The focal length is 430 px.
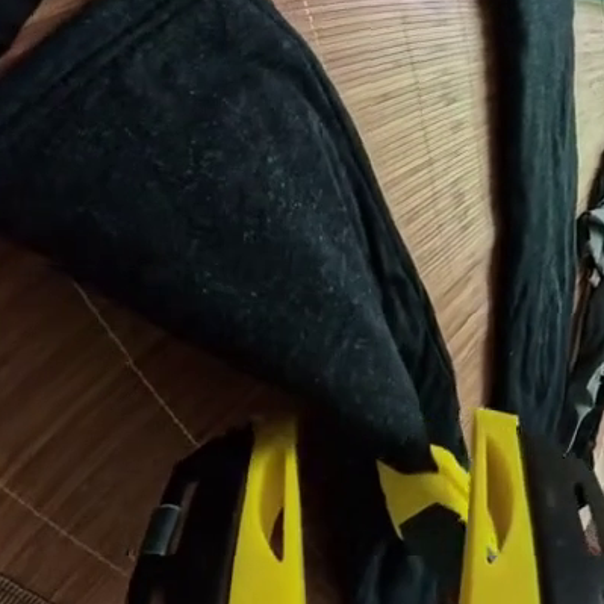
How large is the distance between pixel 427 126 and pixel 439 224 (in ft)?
0.24

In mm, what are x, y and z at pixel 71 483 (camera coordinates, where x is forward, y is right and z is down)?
(161, -103, 71)

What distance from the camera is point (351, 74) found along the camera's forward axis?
0.731ft

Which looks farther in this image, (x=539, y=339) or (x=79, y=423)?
(x=539, y=339)

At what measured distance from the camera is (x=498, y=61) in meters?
0.31

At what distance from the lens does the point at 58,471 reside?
0.16 meters

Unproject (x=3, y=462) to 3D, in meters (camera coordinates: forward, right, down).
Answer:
(0.140, -0.121, 0.053)

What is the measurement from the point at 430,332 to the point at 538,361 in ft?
0.95

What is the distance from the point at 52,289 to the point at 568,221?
19.49 inches

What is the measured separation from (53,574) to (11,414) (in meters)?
0.08

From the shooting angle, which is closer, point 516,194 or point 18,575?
point 18,575

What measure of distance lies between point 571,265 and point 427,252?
0.986 ft

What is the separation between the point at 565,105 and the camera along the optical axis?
36.4 centimetres

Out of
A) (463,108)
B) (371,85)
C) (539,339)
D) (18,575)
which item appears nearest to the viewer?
(18,575)

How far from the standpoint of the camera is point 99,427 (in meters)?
0.17

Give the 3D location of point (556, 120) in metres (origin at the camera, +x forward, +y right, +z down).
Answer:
(0.358, 0.231, -0.191)

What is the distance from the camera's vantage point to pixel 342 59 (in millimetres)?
216

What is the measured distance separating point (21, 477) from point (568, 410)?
2.765ft

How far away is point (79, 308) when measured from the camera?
157 mm

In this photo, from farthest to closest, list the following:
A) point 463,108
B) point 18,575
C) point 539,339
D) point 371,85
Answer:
point 539,339 > point 463,108 > point 371,85 > point 18,575

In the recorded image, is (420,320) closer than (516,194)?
Yes

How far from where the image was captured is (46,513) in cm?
15.3

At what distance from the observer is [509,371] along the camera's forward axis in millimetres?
422
